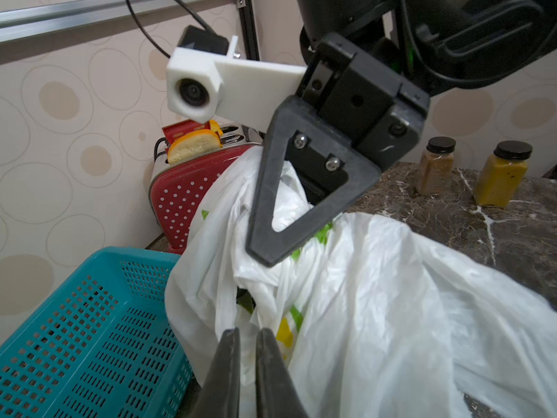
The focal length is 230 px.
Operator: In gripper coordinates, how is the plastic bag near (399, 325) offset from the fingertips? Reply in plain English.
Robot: 5.5 cm to the right, 1.5 cm up and 0.5 cm back, relative to the hand.
